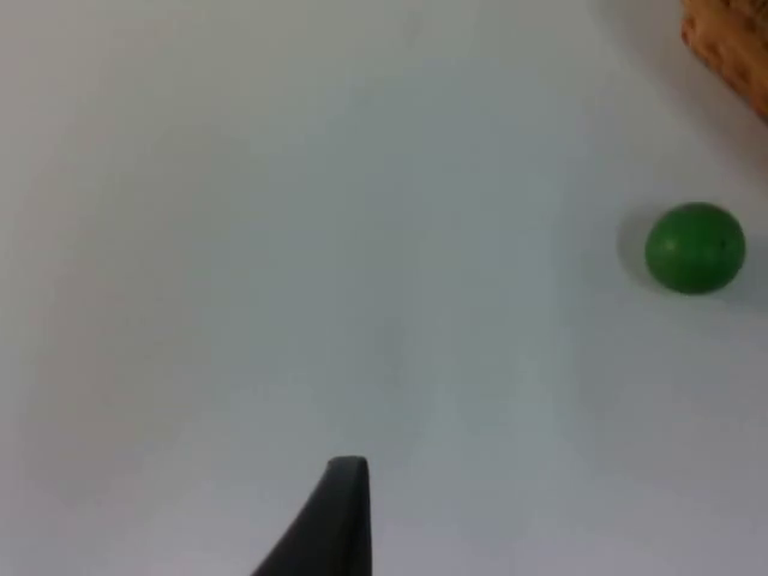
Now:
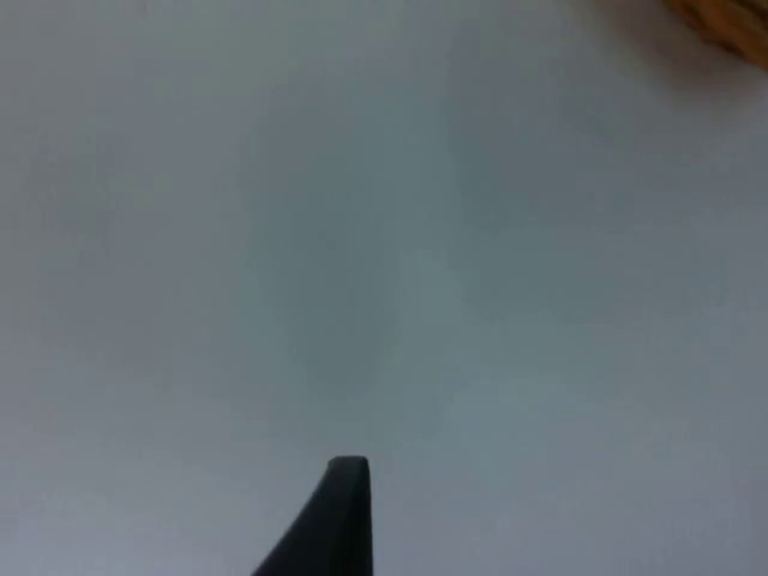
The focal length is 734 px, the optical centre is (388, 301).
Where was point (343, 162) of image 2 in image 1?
[498, 213]
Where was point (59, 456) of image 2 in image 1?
[230, 413]
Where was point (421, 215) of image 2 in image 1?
[559, 265]
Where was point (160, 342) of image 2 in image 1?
[326, 334]
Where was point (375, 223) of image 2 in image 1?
[517, 266]
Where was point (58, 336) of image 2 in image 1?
[249, 316]
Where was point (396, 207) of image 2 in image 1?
[538, 255]
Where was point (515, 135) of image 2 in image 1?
[649, 210]
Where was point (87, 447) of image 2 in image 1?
[253, 409]
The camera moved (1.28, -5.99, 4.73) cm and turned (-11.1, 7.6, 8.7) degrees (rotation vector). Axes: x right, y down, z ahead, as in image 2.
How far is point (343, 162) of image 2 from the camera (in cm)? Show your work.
In image 1: (498, 213)
Lens distortion: small
Without the rotation = (498, 213) rotated by (11.1, -7.6, -8.7) degrees = (376, 56)
Parallax in y = 56 - 162 = -106 px
Pixels from centre = 56 - 301 = -245 px
Depth = (focal length * move down - pixels from centre * move ahead) / parallax = (734 * (-5.99) - (-245) * 4.73) / (-106) = (-4396.66 - (-1158.85)) / (-106) = -3237.81 / (-106) = 30.5 cm
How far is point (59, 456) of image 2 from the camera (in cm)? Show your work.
In image 1: (230, 413)
Lens distortion: small
Without the rotation = (230, 413) rotated by (11.1, -7.6, -8.7) degrees = (136, 302)
Parallax in y = 302 - 456 = -154 px
Pixels from centre = 302 - 301 = 1 px
Depth = (focal length * move down - pixels from centre * move ahead) / parallax = (734 * (-5.99) - 1 * 4.73) / (-154) = (-4396.66 - 4.73) / (-154) = -4401.39 / (-154) = 28.6 cm
